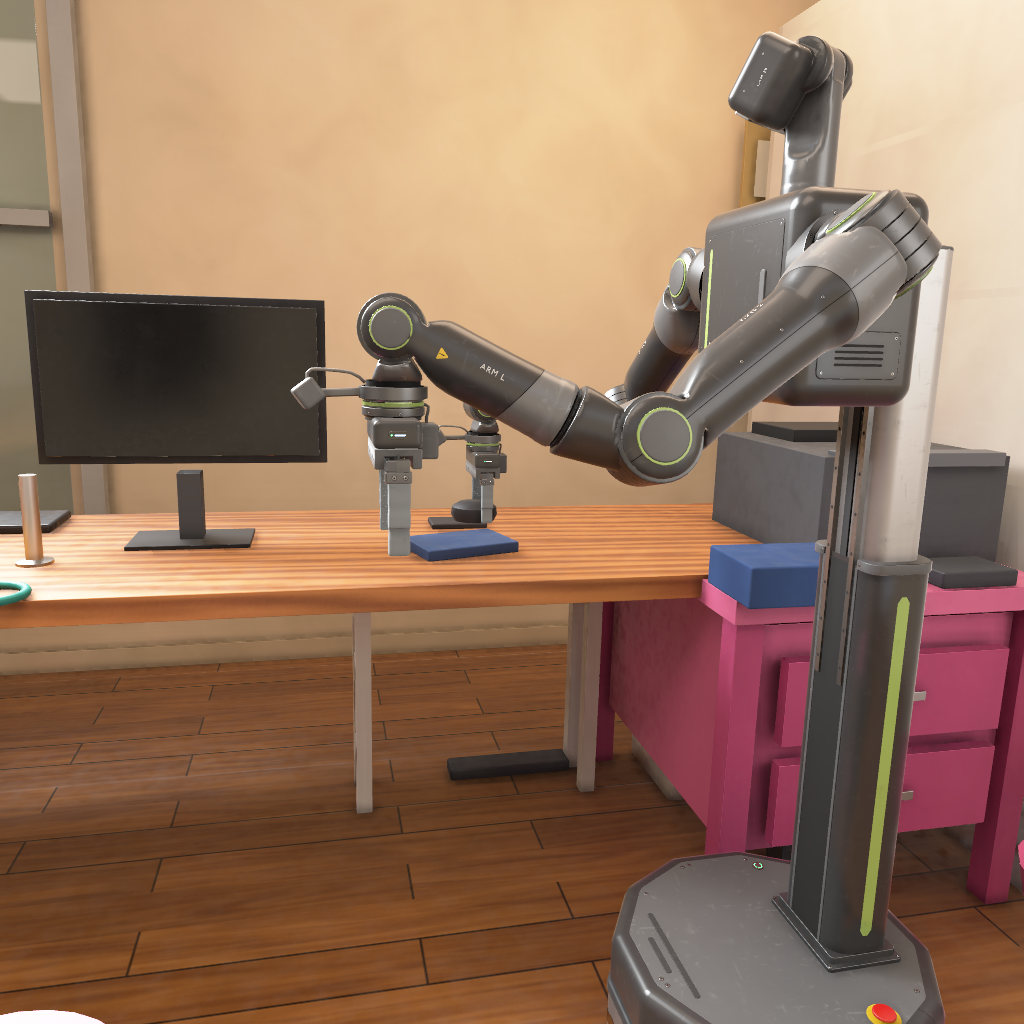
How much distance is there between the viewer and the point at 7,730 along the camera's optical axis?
2.629 metres

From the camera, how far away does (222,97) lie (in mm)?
2848

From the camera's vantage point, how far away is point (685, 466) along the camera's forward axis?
86.2 cm

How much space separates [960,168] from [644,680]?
4.951ft

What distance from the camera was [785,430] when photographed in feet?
6.830

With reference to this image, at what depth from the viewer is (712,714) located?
1831 mm

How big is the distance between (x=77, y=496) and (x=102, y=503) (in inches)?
4.73

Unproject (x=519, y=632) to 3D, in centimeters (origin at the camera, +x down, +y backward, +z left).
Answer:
(49.0, -344.8, -3.1)

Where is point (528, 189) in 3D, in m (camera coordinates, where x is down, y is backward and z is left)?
(-1.190, -3.127, -0.061)

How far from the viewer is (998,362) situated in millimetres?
2001

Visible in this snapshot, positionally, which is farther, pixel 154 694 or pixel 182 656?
pixel 182 656

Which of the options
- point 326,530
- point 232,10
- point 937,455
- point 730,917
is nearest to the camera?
point 730,917

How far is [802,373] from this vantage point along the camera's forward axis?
1061 millimetres

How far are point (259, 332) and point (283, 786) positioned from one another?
4.126ft

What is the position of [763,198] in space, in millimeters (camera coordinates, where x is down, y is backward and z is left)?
(-1194, -3227, -958)

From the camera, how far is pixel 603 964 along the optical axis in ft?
5.585

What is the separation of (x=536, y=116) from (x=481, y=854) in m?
2.496

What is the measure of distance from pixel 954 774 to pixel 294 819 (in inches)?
61.70

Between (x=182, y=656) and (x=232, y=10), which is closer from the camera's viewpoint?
(x=232, y=10)

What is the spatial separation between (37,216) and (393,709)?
1.983m

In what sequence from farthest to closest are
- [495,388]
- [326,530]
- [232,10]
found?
[232,10]
[326,530]
[495,388]

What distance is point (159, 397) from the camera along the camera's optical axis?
181.9 cm

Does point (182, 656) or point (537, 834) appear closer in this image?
point (537, 834)
